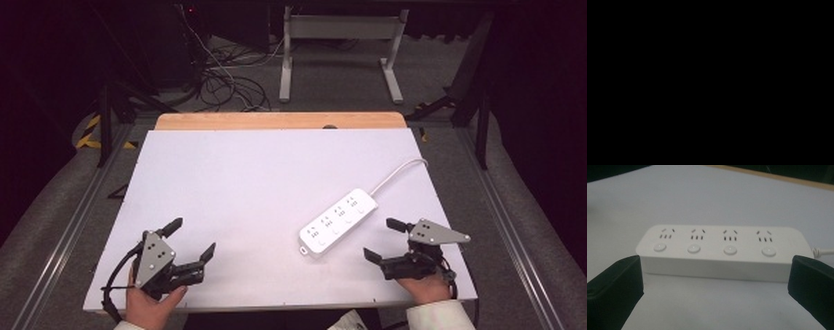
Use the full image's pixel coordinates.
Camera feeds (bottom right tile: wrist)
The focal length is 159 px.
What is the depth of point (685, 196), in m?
0.38
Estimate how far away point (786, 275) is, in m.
0.17
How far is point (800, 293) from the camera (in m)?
0.08
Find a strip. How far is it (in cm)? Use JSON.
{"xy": [722, 253], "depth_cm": 18.0}
